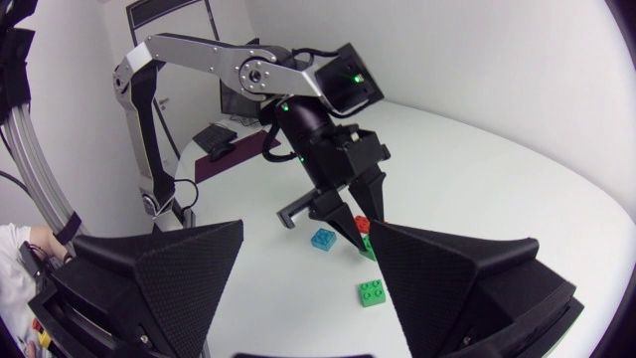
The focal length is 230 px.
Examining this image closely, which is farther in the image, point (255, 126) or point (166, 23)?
point (166, 23)

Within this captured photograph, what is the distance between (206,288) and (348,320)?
0.259 metres

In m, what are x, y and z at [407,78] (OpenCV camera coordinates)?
(0.391, -0.354, 0.790)

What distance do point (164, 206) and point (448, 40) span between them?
2.997 ft

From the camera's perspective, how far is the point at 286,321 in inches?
10.69

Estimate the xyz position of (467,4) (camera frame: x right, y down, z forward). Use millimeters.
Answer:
(452, -465, 397)

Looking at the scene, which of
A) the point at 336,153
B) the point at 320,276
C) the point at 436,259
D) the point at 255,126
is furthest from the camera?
the point at 255,126

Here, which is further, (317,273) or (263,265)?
(263,265)

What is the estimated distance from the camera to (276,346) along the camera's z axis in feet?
0.781

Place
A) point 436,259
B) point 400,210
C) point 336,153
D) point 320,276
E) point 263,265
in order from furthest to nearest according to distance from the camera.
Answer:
1. point 400,210
2. point 263,265
3. point 320,276
4. point 336,153
5. point 436,259

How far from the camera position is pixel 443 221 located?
0.349 m

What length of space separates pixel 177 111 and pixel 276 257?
2.899 metres

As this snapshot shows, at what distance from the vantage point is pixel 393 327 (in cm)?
22.5

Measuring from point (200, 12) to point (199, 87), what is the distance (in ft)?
3.269

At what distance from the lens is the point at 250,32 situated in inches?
93.25

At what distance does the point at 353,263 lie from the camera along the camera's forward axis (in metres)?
0.337

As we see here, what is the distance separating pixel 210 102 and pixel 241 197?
257.6cm

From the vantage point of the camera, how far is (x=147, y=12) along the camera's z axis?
178.0cm

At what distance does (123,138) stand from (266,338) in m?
2.741

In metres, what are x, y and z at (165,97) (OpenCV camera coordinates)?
(-1.883, -0.906, 2.432)

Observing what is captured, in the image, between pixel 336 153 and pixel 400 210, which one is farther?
pixel 400 210

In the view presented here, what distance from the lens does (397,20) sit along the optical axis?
670 millimetres

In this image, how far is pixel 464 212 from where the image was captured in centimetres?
34.6
